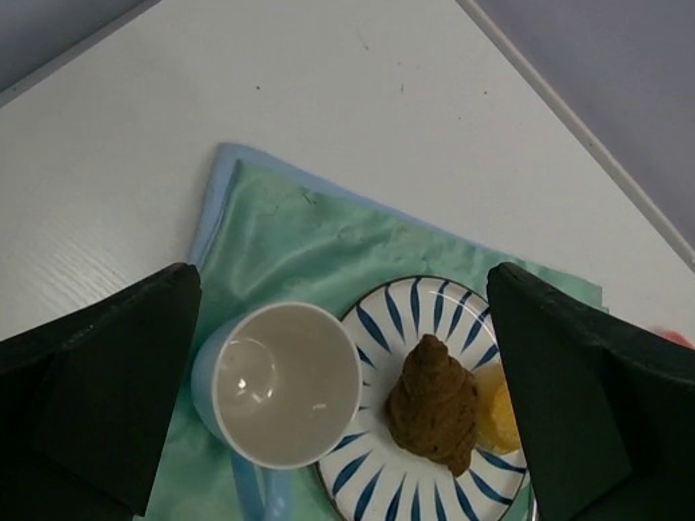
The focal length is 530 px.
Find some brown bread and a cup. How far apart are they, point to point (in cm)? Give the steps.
Brown bread: at (434, 402), depth ~ 34.8 cm
Cup: at (285, 382), depth ~ 33.5 cm
Offset across the image ~ 9.9 cm
Depth offset = 34.8 - 33.5 = 1.3 cm
Total distance = sqrt(offset across the image**2 + depth offset**2) = sqrt(9.9**2 + 1.3**2) = 10.0 cm
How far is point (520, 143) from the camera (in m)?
0.532
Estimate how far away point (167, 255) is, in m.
0.349
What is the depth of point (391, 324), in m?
0.405
